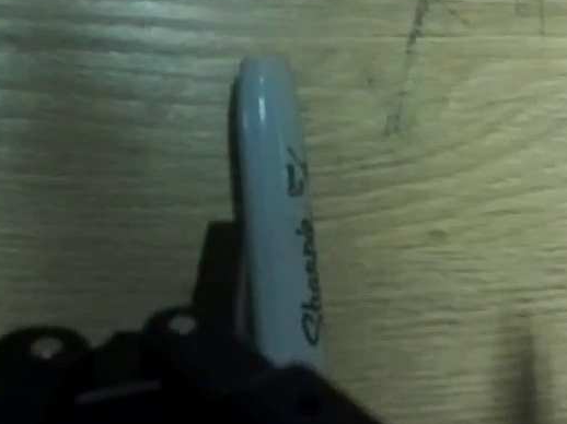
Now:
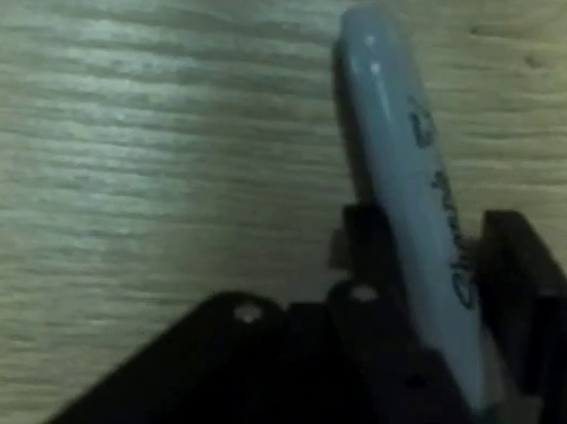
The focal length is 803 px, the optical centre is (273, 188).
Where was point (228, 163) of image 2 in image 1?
[2, 219]
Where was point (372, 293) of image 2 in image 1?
on the gripper
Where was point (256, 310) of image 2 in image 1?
on the gripper
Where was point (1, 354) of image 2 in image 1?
out of view
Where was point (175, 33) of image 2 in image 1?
out of view
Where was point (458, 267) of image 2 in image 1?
moved
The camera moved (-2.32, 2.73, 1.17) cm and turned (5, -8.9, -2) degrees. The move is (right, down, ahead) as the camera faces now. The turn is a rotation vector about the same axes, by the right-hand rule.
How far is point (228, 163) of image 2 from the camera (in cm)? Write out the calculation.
Match in image 1: (2, 219)
Lens distortion: small
With the camera's turn undone = (2, 219) rotated by (-5, 8.9, 2) degrees = (132, 280)
Disparity in y = 280 - 163 = 117 px
Pixels from centre = 280 - 188 = 92 px
Depth = (focal length · move down - pixels from centre · move ahead) / disparity = (803 · 2.73 - 92 · 1.17) / 117 = (2192.19 - 107.64) / 117 = 2084.55 / 117 = 17.8 cm
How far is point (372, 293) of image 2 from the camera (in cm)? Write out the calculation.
Match in image 1: it moves with the camera, so can't triangulate
Depth by eye ≈ 12.8 cm
